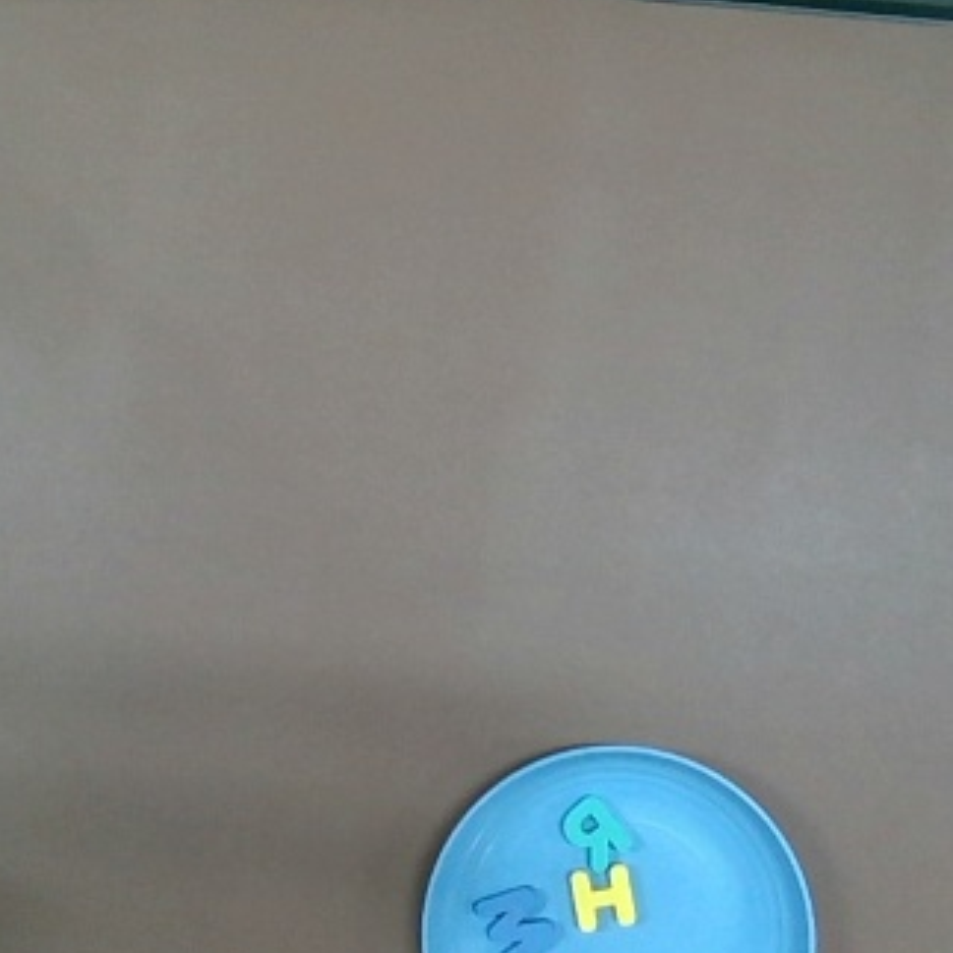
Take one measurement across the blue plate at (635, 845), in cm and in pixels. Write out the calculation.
Real size ≈ 19.6 cm
Edges: (423, 939), (812, 939)
Size in the image = 812 - 423 = 389 px
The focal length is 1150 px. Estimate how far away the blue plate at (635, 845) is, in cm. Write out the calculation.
Depth = focal length * real size / size in the image = 1150 * 19.6 / 389 = 57.9 cm
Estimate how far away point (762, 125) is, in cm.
58.4
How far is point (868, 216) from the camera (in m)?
0.581
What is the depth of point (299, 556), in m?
0.606
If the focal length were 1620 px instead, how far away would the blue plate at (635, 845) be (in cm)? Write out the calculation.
Depth = focal length * real size / size in the image = 1620 * 19.6 / 389 = 81.6 cm
